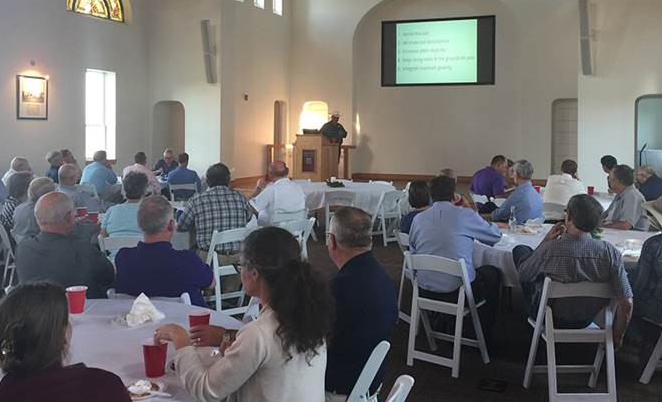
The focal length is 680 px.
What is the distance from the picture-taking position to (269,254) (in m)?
2.04

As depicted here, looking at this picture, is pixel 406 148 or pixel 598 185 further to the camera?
pixel 406 148

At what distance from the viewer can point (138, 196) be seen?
16.4 feet

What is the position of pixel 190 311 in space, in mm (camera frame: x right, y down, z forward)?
(-572, 451, 2790)

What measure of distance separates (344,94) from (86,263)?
41.4 feet

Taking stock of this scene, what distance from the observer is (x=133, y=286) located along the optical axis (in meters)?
3.18

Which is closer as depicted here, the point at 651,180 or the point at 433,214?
the point at 433,214

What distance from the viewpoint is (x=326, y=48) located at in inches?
613

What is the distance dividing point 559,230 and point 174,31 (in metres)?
11.0

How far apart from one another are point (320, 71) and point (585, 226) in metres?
12.6

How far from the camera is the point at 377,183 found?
9966mm

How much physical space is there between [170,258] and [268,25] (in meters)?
12.4

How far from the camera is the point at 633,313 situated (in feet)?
13.2

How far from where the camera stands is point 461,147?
593 inches

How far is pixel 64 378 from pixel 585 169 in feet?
37.0

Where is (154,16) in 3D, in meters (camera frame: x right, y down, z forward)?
(-3.49, -3.65, 13.51)

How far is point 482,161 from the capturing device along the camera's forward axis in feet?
48.8

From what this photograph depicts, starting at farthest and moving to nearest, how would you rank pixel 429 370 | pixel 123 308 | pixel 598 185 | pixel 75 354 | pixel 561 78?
1. pixel 561 78
2. pixel 598 185
3. pixel 429 370
4. pixel 123 308
5. pixel 75 354

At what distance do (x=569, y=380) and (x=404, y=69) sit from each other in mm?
11986

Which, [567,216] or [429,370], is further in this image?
[429,370]

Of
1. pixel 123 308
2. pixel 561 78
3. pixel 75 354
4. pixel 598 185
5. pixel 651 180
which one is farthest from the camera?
pixel 561 78

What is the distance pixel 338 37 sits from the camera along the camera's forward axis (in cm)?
1542

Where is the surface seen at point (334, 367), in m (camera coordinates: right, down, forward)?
(0.01, 0.60, 2.45)
